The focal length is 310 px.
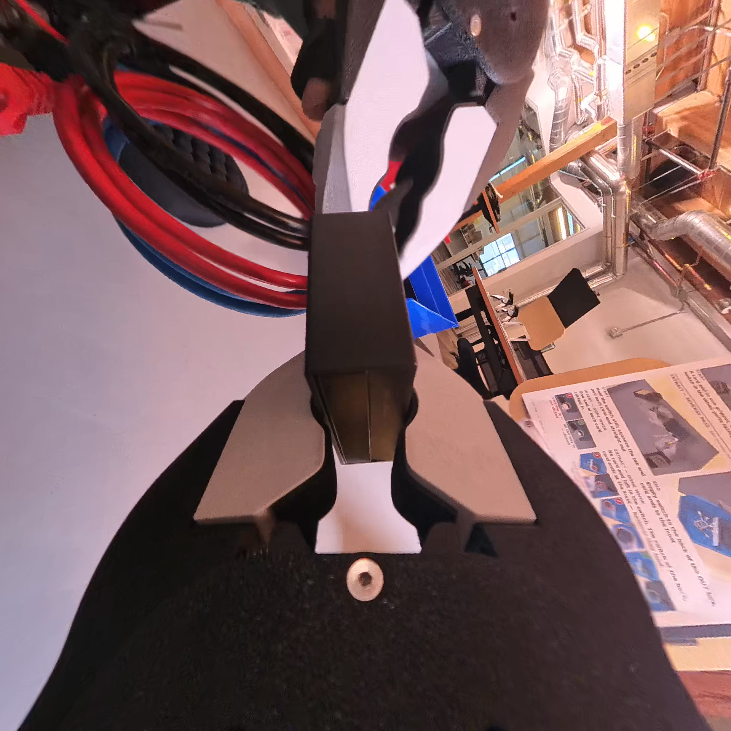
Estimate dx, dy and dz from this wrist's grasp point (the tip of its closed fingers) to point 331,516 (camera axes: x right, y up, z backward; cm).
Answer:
(-3.0, -14.1, -12.6)

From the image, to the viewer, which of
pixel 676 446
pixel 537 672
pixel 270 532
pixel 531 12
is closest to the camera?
pixel 537 672

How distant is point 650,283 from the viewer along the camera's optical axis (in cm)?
437.1

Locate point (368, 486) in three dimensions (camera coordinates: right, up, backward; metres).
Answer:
(0.003, -0.132, -0.334)

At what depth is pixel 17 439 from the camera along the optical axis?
5.20 inches

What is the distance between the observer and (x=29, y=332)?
148mm

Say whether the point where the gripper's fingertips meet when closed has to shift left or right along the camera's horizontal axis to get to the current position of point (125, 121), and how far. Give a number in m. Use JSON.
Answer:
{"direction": "left", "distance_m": 0.072}

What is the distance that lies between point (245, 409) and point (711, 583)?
1.699 ft

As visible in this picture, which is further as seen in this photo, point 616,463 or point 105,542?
point 616,463

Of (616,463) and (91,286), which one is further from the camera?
(616,463)

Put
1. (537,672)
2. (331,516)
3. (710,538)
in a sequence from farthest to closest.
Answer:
(710,538) → (331,516) → (537,672)

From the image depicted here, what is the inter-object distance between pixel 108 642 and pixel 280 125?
17.4cm

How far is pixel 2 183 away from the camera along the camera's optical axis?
161 millimetres

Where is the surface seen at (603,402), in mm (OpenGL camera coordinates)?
(342, -53, -441)

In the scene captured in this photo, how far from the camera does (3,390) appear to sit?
0.13m

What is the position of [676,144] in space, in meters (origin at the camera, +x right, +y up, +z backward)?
(3.438, 2.440, -3.391)

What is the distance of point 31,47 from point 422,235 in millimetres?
148

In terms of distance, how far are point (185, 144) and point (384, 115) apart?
23.4 cm

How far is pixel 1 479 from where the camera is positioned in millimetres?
124

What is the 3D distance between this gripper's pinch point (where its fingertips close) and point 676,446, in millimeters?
484

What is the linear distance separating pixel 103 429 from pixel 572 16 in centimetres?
646.8

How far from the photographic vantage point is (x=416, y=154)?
5.61 inches

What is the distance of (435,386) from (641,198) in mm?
5444

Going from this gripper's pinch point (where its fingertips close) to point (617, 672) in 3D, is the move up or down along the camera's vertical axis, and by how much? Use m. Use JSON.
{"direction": "down", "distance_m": 0.049}

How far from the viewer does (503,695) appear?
39 millimetres

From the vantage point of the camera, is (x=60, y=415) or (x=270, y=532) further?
(x=60, y=415)

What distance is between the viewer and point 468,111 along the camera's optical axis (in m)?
0.13
